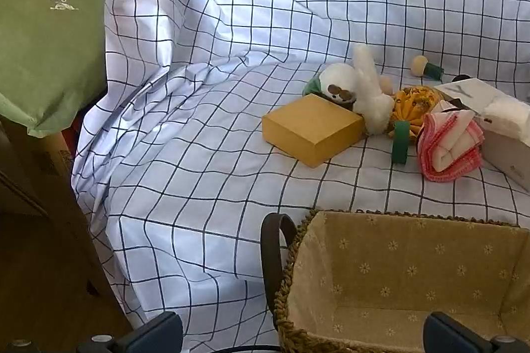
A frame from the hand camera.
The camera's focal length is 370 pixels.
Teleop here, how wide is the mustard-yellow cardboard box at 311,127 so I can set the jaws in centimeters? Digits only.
9.1
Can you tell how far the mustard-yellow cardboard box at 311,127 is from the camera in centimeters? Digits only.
39.3
